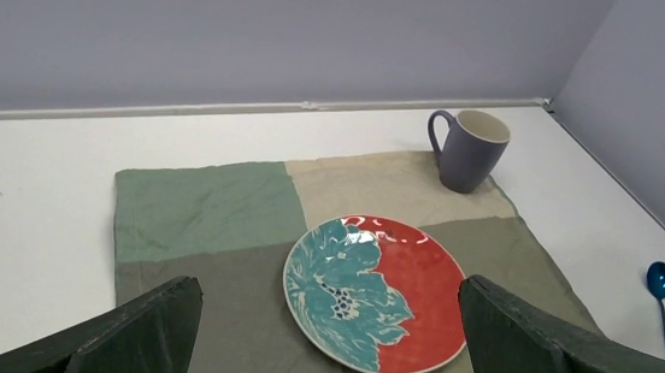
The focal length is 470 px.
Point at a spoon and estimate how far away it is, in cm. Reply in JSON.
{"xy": [660, 278], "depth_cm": 64.0}
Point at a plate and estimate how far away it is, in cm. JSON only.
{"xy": [371, 285], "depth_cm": 53.6}
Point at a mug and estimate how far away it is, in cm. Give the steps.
Pixel: (470, 153)
Endpoints: (469, 110), (469, 191)
Span in pixels = 191 - 110 = 81 px
Actual span ≈ 11.6 cm
Depth = focal length · actual span / span in pixels = 470 · 11.6 / 81 = 67.3 cm
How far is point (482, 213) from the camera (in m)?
0.666
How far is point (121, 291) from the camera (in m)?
0.465
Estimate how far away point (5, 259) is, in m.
0.466
